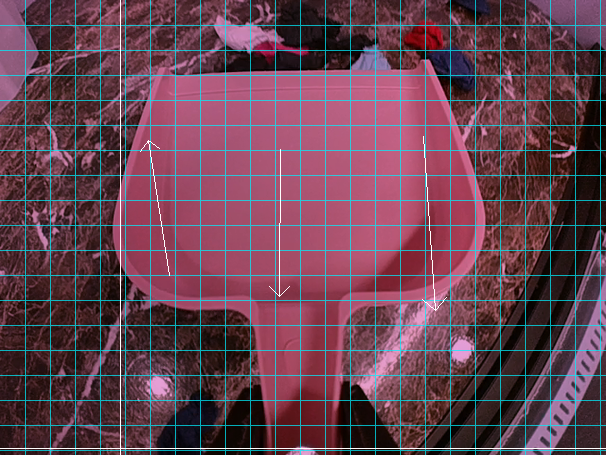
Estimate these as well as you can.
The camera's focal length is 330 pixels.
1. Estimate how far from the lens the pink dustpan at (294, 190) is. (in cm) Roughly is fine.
14
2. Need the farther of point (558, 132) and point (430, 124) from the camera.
point (558, 132)
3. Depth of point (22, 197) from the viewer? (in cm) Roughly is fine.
21
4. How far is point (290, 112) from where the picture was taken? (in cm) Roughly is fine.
16
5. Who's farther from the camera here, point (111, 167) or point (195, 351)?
point (111, 167)
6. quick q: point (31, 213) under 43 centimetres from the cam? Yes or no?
yes
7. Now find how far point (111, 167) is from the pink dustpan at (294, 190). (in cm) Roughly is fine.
17
